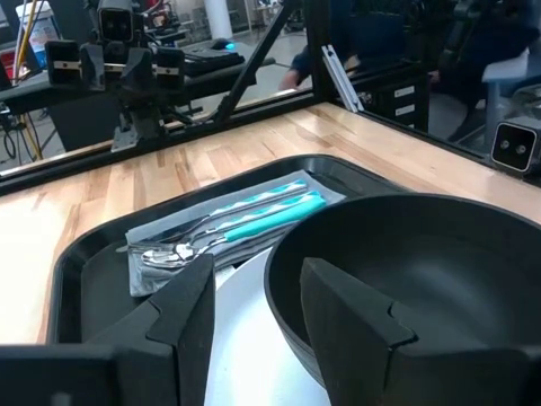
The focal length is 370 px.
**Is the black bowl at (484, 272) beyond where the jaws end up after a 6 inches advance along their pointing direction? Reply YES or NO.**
NO

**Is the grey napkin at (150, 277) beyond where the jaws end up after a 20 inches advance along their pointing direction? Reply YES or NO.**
NO

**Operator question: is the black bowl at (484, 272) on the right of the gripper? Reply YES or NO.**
YES

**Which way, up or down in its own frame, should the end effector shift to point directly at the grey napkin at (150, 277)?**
Down

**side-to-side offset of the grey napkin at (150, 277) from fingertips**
Left by 83 millimeters

